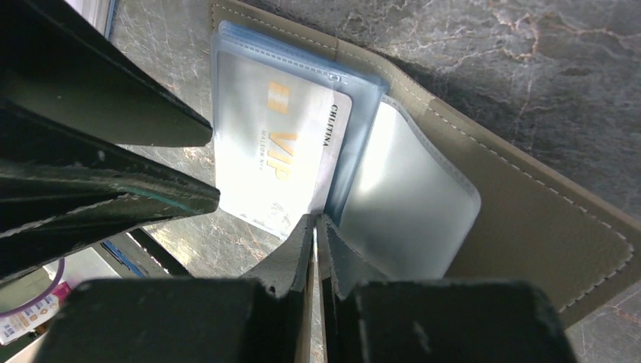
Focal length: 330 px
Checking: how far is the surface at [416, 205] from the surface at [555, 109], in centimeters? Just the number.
5
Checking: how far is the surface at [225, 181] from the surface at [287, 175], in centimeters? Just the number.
4
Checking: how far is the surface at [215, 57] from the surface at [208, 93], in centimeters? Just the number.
4
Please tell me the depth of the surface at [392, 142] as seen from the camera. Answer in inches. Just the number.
4
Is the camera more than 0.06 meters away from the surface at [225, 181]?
yes
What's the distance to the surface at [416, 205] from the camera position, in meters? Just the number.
0.11
